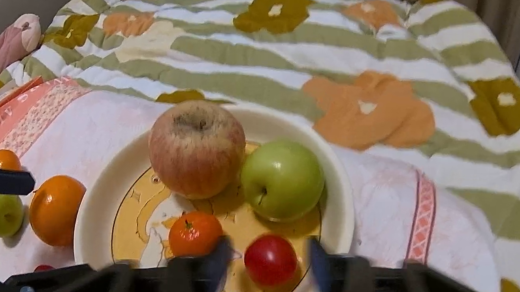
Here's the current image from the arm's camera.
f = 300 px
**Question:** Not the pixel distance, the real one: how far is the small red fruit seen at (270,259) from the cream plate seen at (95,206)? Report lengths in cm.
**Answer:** 14.6 cm.

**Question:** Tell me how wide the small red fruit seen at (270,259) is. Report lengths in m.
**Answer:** 0.029 m.

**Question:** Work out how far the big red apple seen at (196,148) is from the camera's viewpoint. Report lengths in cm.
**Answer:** 18.1 cm.

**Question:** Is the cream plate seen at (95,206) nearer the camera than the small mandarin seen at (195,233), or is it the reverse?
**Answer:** The small mandarin.

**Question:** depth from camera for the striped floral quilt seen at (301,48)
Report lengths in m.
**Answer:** 0.681 m.

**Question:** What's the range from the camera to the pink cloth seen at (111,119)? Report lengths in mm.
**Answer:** 316 mm.

